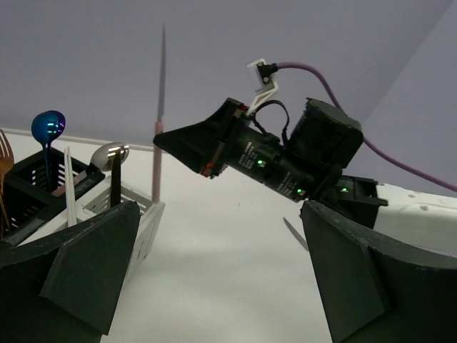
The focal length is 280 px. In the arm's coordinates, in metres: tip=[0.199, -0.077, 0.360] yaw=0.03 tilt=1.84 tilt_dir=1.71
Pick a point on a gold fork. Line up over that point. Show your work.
Gold fork: pixel (7, 157)
Where the gripper would land: below the picture
Gap right in the picture ≈ -0.246 m
Gap up in the picture ≈ 0.212 m
Picture right, in the arm's axes = (cos(yaw), sin(yaw)) = (cos(0.03), sin(0.03)) = (1.000, 0.030)
Picture up, in the arm's axes = (-sin(yaw), cos(yaw)) = (-0.030, 1.000)
Move = gap right × picture right + gap up × picture up = -0.246 × (1.000, 0.030) + 0.212 × (-0.030, 1.000) = (-0.252, 0.205) m
New position = tip + move = (0.199, -0.077) + (-0.252, 0.205) = (-0.053, 0.128) m
Length of the move = √((-0.252)² + 0.205²) = 0.325 m
Lined up before the move (within 0.02 m)? 0.325 ≥ 0.02, so no
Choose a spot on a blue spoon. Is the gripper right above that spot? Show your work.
Blue spoon: pixel (48, 124)
Where the gripper would land: below the picture
Gap right in the picture ≈ -0.234 m
Gap up in the picture ≈ 0.293 m
Picture right, in the arm's axes = (cos(yaw), sin(yaw)) = (cos(0.03), sin(0.03)) = (1.000, 0.030)
Picture up, in the arm's axes = (-sin(yaw), cos(yaw)) = (-0.030, 1.000)
Move = gap right × picture right + gap up × picture up = -0.234 × (1.000, 0.030) + 0.293 × (-0.030, 1.000) = (-0.243, 0.286) m
New position = tip + move = (0.199, -0.077) + (-0.243, 0.286) = (-0.044, 0.209) m
Length of the move = √((-0.243)² + 0.286²) = 0.375 m
Lined up (within 0.02 m)? 0.375 ≥ 0.02, so no
